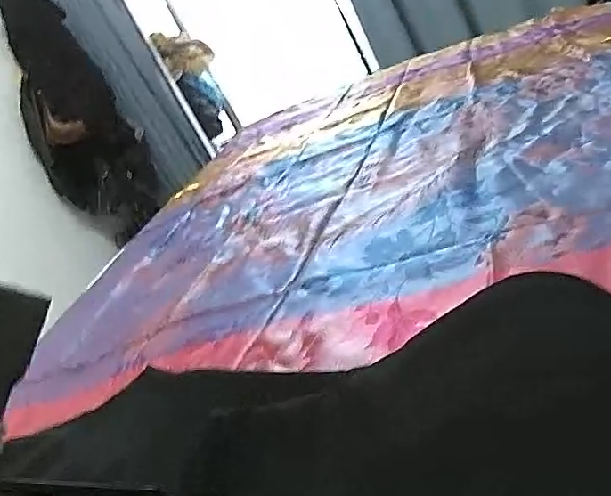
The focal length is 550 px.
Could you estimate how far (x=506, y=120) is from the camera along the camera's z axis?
72.8 cm

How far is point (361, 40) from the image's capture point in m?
2.557

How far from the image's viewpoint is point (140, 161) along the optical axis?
2.691m

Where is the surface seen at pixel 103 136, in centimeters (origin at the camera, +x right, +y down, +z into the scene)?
(-98.4, -56.9, 251.6)

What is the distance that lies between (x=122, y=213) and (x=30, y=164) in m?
0.569

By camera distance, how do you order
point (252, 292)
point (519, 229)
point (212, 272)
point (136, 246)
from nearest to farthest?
1. point (519, 229)
2. point (252, 292)
3. point (212, 272)
4. point (136, 246)

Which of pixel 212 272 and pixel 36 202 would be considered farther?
pixel 36 202

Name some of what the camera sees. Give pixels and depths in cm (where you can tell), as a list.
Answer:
- pants (439, 447)
- satin quilt (573, 171): 48.7 cm

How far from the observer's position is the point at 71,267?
2.611 metres

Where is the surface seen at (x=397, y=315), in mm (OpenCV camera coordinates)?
(68, 49, 396)

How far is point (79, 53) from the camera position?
2452mm

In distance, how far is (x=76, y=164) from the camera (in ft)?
8.323

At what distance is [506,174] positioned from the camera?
54.7 centimetres

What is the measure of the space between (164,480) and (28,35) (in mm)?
2687

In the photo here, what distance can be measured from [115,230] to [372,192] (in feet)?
8.271

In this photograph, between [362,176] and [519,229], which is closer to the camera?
[519,229]

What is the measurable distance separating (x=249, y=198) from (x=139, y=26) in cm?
239.1

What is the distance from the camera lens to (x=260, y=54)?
143.53 inches
